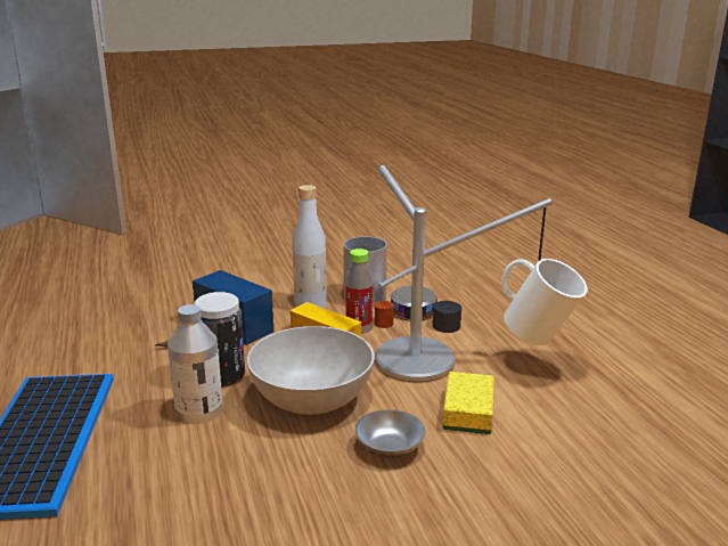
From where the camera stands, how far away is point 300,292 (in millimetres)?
1327

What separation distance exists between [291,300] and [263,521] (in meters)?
0.59

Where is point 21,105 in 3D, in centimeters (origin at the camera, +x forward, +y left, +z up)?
(173.4, 81.8, 40.0)

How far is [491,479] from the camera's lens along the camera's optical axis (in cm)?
91.8

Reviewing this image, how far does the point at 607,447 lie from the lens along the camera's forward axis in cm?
97.9

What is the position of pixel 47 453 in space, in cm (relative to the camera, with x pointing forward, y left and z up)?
(93.6, 40.7, -23.1)

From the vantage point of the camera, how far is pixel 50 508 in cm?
84.5

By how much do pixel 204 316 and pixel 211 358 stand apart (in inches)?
3.49

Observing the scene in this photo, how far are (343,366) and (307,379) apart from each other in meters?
0.06

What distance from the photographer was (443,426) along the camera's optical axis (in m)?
1.01

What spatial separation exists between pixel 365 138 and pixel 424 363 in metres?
1.61

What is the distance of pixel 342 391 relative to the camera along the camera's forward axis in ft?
3.25

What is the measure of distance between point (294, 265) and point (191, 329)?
362 millimetres

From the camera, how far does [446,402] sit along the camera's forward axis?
3.322ft

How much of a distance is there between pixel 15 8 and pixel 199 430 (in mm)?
1168

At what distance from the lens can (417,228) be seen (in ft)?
3.55

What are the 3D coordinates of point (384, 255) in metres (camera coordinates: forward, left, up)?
(1.338, -0.038, 0.031)

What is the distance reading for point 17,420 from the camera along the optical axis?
3.296 ft
